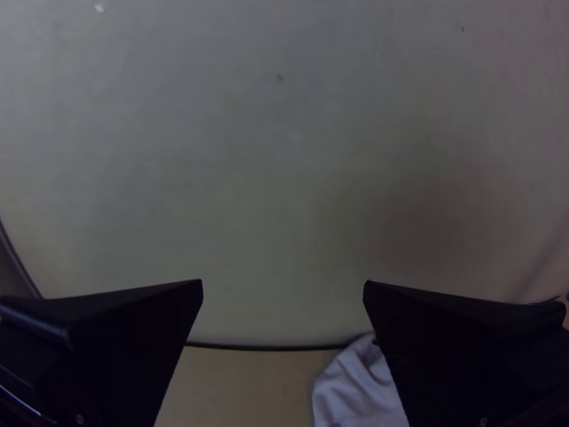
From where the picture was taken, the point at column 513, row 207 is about thirty-two centimetres away.
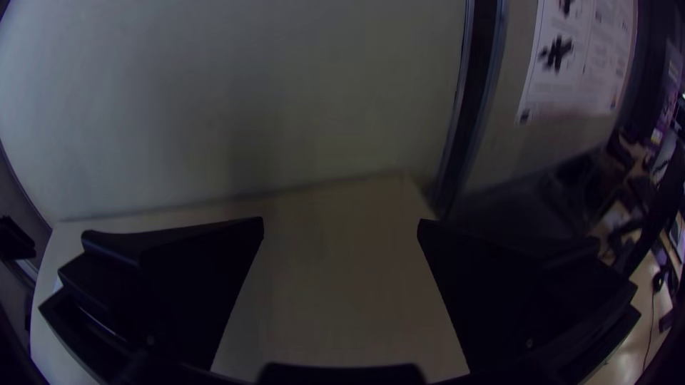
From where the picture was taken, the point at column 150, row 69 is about thirty-one centimetres away.
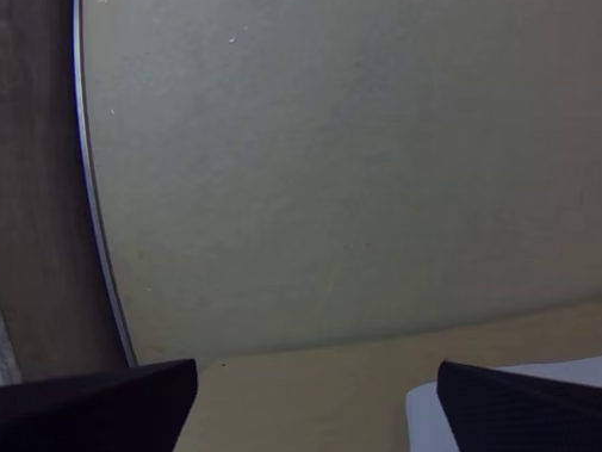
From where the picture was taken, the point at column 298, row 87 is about fifty-six centimetres away.
